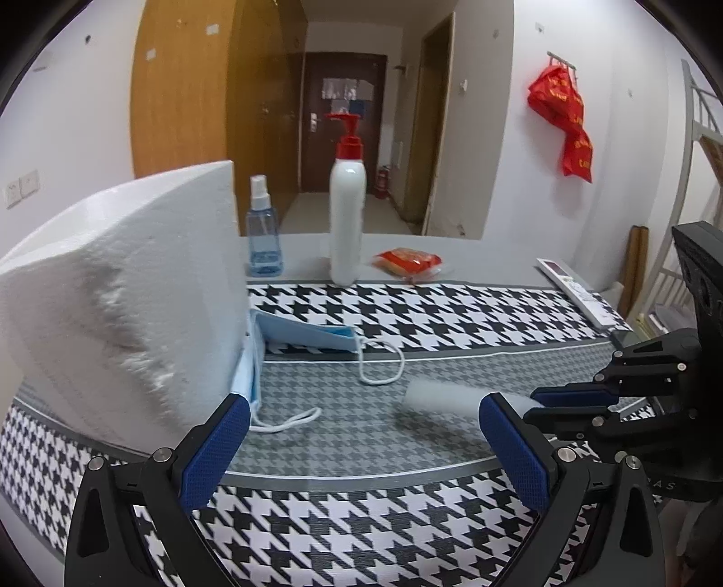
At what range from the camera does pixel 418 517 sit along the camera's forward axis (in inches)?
5.40

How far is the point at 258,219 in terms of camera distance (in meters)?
0.301

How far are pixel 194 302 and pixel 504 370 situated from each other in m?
0.261

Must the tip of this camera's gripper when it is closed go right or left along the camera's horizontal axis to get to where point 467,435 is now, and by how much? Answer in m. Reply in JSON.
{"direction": "right", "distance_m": 0.078}

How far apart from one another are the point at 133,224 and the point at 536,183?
1540 millimetres

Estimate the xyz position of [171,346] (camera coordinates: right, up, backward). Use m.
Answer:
(-0.094, -0.016, -0.113)

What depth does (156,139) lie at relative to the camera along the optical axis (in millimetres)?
884

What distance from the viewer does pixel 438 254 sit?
0.428m

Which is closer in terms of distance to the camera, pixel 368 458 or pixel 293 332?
pixel 368 458

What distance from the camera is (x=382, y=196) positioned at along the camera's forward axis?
3.415 m

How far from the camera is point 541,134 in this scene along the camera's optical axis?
0.935 meters

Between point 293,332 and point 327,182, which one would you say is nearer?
point 293,332

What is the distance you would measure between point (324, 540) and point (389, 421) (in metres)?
0.100

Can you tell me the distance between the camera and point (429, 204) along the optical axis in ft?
6.604

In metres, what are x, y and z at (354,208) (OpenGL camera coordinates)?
(-0.010, 0.111, -0.278)

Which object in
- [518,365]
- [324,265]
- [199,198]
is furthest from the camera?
[324,265]

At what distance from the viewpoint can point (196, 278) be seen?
14.2cm

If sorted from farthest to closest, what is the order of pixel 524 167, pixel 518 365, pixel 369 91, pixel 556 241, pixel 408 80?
pixel 369 91 > pixel 408 80 > pixel 556 241 > pixel 524 167 > pixel 518 365

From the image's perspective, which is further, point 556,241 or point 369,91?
point 369,91

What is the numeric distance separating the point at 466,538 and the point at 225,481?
160mm

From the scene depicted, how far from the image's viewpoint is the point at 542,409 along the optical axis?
0.130 metres

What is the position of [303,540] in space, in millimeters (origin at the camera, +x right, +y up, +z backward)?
(-35, -134, -121)

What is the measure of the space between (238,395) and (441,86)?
9.412ft

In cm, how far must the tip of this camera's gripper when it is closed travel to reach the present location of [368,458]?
7.5

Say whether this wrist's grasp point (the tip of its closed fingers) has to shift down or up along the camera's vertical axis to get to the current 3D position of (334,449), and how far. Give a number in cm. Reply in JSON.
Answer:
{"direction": "down", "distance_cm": 5.8}

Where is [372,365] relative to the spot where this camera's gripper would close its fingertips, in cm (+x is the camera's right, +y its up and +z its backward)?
(0.7, -1.0, -10.9)

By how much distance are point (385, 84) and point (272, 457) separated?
12.839 ft
